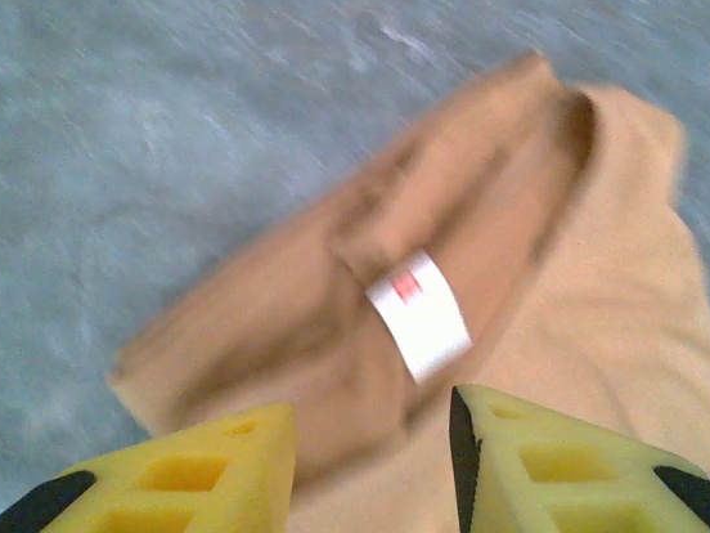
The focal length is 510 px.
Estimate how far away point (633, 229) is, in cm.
23.4
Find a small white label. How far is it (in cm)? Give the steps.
Location: (413, 300)
Edges: (396, 269), (448, 362)
Apparent size = sqrt((448 - 396)^2 + (362 - 269)^2) = 107 px
True size ≈ 4.5 cm
Depth = focal length * true size / apparent size = 510 * 4.5 / 107 = 21.4 cm
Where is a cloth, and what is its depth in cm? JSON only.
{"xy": [533, 184], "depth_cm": 22.0}
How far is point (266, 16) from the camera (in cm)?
19.2
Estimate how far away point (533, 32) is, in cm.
22.1
